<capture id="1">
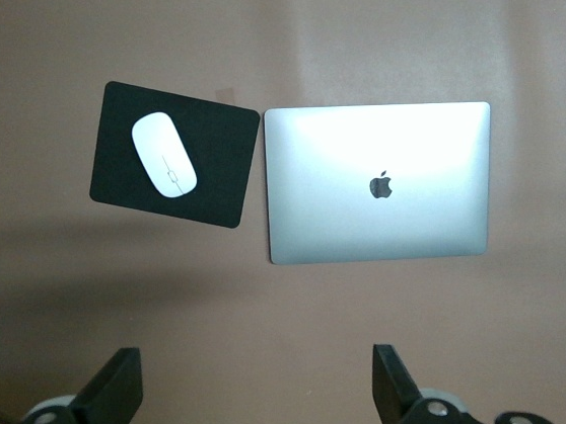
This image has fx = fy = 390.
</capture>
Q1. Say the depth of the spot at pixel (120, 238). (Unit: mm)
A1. 541

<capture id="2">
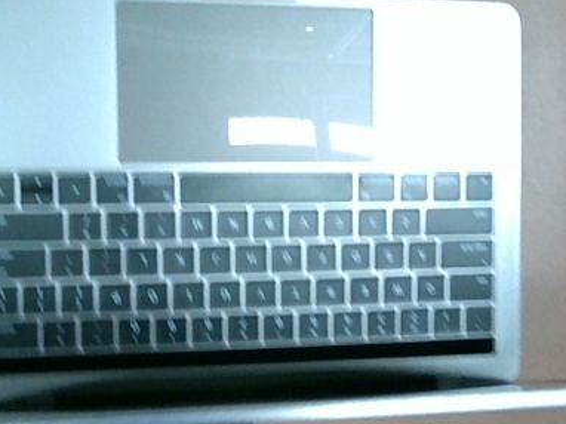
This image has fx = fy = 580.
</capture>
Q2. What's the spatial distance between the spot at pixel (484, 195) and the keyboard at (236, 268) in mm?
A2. 144

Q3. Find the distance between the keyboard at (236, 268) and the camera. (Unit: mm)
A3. 301

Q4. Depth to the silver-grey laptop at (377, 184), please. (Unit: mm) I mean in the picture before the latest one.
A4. 533

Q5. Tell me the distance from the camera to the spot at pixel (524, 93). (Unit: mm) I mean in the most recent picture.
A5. 333

